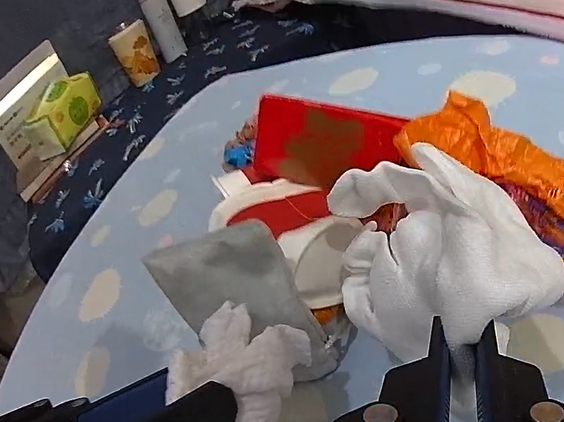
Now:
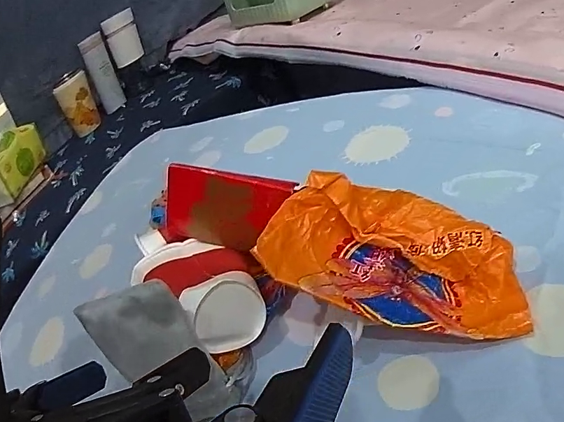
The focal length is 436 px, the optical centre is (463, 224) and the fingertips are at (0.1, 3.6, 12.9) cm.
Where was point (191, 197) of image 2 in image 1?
[286, 132]
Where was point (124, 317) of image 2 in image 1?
[210, 266]
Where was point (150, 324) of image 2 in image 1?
[241, 274]
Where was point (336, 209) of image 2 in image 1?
[475, 134]
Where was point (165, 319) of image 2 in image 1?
[260, 268]
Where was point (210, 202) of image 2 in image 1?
[309, 138]
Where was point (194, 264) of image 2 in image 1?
[289, 207]
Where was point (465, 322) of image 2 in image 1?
out of view
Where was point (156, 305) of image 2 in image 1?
[251, 252]
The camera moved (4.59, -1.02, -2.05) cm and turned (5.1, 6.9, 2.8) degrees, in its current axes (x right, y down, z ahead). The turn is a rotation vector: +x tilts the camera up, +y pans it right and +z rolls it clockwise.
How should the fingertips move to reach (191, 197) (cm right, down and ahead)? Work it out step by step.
Match in image 1: (286, 132)
Lens distortion: too large to triangulate
Depth by eye ≈ 24.6 cm
Right of the camera ≈ -18.0 cm
Down from the camera ≈ -1.8 cm
From the fingertips = (right, down, depth) - fingertips = (-18.0, -1.8, 24.6) - (0.1, 3.6, 12.9) = (-18.1, -5.4, 11.7) cm
Is that point where the fingertips would close? no
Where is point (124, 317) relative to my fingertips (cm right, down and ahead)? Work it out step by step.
Match in image 1: (210, 266)
Lens distortion: too large to triangulate
Depth by eye ≈ 17.0 cm
Right of the camera ≈ -17.6 cm
Down from the camera ≈ 4.8 cm
From the fingertips = (right, down, depth) - fingertips = (-17.6, 4.8, 17.0) - (0.1, 3.6, 12.9) = (-17.7, 1.2, 4.1) cm
Is that point where the fingertips would close? no
